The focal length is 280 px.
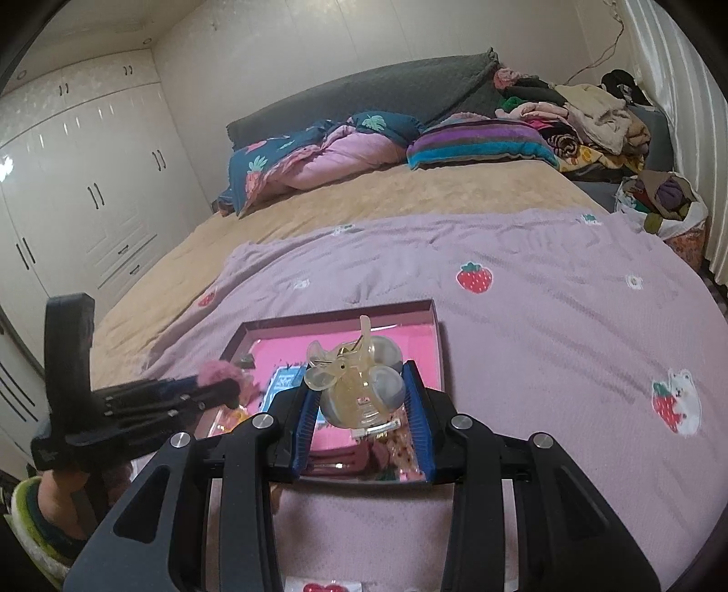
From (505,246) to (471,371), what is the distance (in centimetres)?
27.6

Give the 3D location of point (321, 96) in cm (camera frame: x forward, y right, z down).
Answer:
(162.6, -29.1, -147.2)

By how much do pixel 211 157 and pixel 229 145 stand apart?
265 mm

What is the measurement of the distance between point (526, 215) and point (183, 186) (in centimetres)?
291.0

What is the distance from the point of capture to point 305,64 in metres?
1.572

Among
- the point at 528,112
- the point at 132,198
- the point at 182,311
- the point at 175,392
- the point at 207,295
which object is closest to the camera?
the point at 175,392

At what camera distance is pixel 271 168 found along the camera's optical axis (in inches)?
45.06

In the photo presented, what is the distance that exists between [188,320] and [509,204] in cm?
79.9

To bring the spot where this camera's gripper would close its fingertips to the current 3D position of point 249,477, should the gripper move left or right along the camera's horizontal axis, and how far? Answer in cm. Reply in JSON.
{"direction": "left", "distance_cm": 2.7}

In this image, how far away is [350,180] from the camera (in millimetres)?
1199

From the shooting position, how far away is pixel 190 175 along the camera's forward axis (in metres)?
2.310

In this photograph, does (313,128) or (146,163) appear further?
(146,163)

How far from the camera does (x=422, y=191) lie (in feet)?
2.673

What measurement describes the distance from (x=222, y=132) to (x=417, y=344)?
8.815 ft

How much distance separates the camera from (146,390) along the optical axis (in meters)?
0.175

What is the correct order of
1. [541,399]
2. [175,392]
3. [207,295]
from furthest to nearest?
1. [207,295]
2. [541,399]
3. [175,392]

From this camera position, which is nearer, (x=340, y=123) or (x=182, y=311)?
(x=182, y=311)

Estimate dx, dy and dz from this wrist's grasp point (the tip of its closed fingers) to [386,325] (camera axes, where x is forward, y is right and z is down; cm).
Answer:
(25.3, 3.2, 0.0)

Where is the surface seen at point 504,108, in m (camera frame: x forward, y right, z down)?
(1.299, 0.909, -1.216)

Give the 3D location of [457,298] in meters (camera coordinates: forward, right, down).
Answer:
(0.386, 0.137, 0.000)

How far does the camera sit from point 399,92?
59.08 inches

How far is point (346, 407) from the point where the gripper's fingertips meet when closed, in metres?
0.026

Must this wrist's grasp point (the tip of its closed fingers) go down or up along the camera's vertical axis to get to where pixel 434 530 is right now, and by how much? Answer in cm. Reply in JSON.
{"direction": "down", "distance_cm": 15.6}

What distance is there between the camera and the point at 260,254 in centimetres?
69.3

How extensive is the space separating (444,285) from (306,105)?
196.1cm

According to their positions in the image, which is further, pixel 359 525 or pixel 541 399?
pixel 541 399

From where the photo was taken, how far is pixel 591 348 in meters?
0.242
